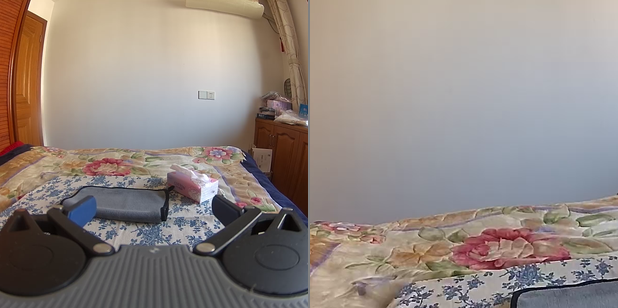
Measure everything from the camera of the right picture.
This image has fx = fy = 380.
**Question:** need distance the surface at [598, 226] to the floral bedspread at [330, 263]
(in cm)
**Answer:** 66.0 cm

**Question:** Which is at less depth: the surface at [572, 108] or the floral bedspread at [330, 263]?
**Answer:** the floral bedspread at [330, 263]

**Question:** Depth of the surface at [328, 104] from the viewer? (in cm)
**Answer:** 193.2 cm

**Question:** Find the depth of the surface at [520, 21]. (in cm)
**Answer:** 177.6 cm

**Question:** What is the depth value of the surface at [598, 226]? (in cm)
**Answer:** 90.4 cm

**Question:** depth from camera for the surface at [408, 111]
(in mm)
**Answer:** 1885 mm

